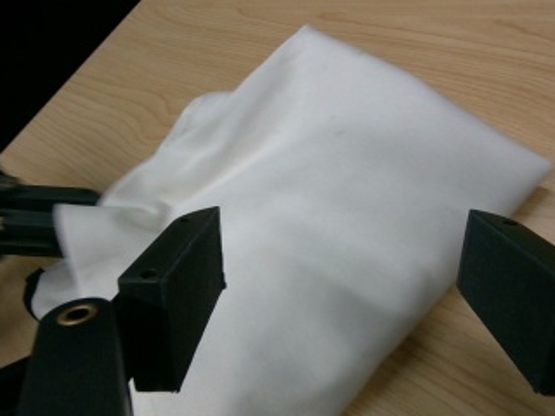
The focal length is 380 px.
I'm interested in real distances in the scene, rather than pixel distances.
Point 54,382 and point 233,189 sit about 14.1 centimeters from each other.
From the viewpoint of this photo, point 250,396 is 13.4 centimeters away.
distance from point 462,184 to point 540,196 is roughly 3.6 centimeters
Point 250,396 and point 212,221 are 7.8 centimeters apart.
